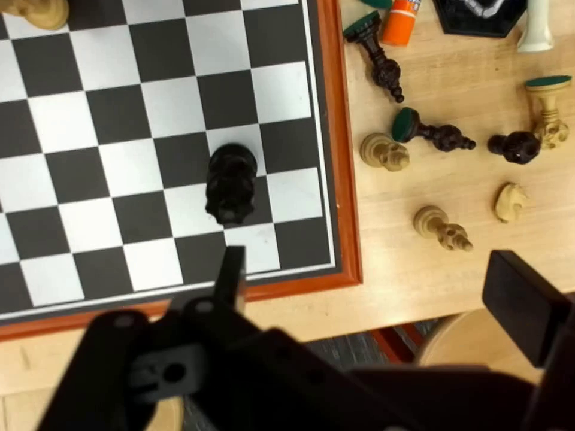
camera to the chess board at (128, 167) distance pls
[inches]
13.0 in
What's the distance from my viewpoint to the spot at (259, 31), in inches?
12.2 in
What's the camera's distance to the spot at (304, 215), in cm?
35.0 cm
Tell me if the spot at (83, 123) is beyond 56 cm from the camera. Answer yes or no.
no
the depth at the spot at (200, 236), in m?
0.348 m
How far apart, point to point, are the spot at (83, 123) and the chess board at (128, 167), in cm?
4.4 cm
